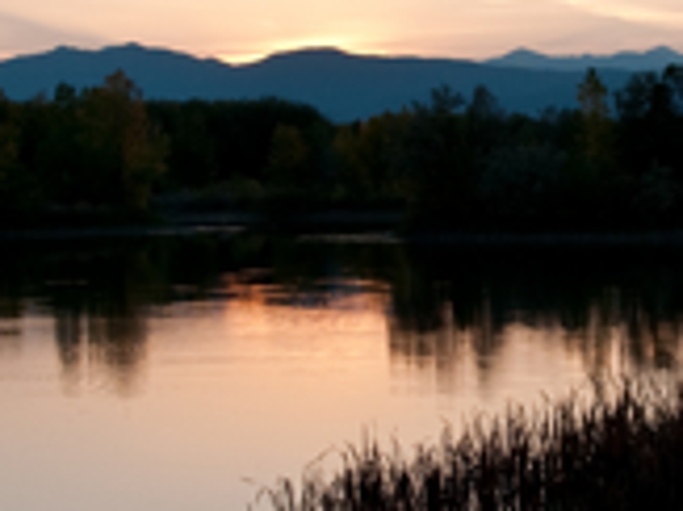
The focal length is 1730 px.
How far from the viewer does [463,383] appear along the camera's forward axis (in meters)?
29.4

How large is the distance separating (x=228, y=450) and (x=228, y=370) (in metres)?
8.86

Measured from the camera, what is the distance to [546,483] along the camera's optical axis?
12.9 meters

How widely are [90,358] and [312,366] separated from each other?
14.7 ft

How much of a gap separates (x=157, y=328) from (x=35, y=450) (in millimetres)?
16694

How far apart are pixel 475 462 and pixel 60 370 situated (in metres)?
19.7

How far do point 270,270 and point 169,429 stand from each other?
36643mm

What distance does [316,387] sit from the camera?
1175 inches

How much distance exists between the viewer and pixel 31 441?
24.2 m

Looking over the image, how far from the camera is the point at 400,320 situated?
41840 mm

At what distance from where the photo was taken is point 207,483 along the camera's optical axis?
69.1 ft

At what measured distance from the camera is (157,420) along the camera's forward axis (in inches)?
1028

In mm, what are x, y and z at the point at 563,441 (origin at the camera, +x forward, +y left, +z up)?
(13132, -1697, -1421)

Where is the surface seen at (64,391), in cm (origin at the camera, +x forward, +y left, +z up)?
(2946, 454, -225)

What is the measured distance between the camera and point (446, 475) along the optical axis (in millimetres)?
13356

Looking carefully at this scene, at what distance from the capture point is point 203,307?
151 ft

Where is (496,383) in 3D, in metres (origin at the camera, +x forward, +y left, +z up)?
(29.05, -2.62, -2.15)
